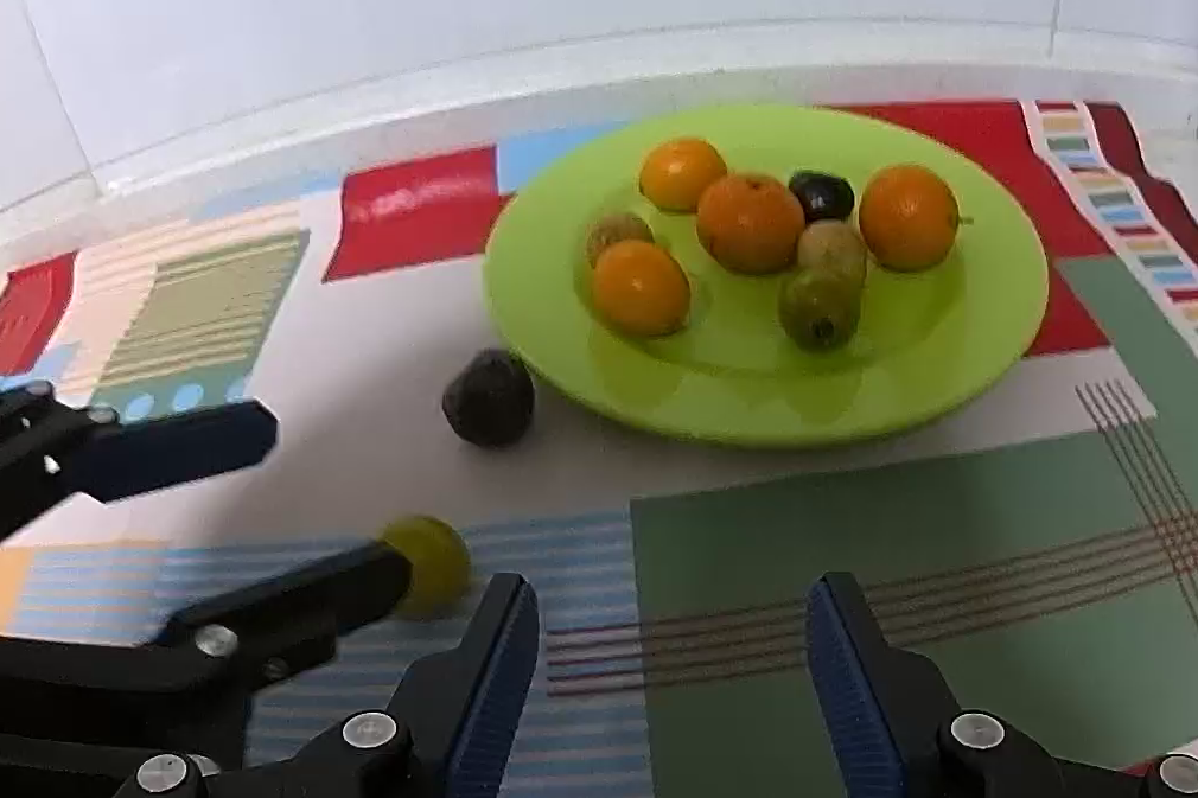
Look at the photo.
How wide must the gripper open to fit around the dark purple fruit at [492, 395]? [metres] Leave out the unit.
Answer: 0.030
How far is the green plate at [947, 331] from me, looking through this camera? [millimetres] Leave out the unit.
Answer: 236
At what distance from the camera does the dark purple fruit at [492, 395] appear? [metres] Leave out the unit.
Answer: 0.218
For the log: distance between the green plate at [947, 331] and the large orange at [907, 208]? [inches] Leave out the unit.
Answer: 1.9
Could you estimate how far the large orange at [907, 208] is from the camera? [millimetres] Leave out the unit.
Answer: 250
